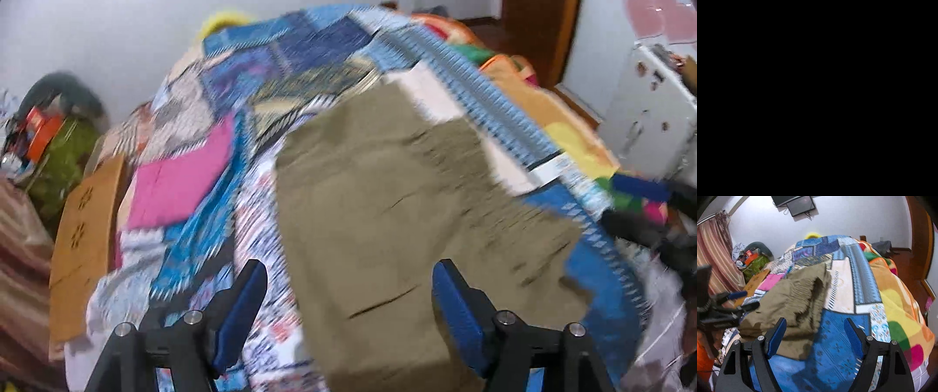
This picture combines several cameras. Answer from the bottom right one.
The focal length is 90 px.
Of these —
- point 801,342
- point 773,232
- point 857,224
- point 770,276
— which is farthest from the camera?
point 773,232

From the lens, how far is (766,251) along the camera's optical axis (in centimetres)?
145.9

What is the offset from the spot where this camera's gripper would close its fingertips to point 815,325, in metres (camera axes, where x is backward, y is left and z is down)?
(-0.057, 0.000, 0.025)

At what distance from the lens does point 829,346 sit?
6.40 inches

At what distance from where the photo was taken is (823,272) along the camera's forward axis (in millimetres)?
316

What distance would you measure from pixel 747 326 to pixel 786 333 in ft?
0.32

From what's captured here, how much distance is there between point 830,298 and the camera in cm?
27.3

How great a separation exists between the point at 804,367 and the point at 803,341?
5.2cm

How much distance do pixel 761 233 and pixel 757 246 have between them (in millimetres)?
271

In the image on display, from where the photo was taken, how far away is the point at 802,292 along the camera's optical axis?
8.82 inches

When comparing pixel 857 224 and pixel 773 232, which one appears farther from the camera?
pixel 773 232

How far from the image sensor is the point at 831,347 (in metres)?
0.16

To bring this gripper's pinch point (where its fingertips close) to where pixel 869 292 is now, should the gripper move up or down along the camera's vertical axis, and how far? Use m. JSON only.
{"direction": "up", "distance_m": 0.049}

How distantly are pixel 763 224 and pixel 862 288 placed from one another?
188.5 centimetres

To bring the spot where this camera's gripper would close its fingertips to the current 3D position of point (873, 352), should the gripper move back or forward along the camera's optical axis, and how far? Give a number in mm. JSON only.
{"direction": "back", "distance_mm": 78}

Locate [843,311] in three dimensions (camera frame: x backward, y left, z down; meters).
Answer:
(-0.233, -0.075, 0.040)

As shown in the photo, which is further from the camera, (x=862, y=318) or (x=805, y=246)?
(x=805, y=246)

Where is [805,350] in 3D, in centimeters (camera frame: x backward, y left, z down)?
(-14.6, 1.7, 9.7)

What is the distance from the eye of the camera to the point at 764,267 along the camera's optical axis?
1067 mm

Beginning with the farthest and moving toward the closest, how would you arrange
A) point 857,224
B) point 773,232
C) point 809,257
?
point 773,232 → point 857,224 → point 809,257

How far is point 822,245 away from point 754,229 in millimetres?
1598

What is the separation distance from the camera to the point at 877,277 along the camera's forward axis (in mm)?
278

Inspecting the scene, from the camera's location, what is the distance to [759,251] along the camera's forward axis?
54.42 inches

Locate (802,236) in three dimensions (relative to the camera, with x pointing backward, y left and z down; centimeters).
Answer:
(-133.1, 20.7, -101.3)

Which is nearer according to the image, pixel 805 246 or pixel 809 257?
pixel 809 257

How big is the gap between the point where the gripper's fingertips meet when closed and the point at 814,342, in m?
0.07

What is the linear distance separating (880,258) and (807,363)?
459 millimetres
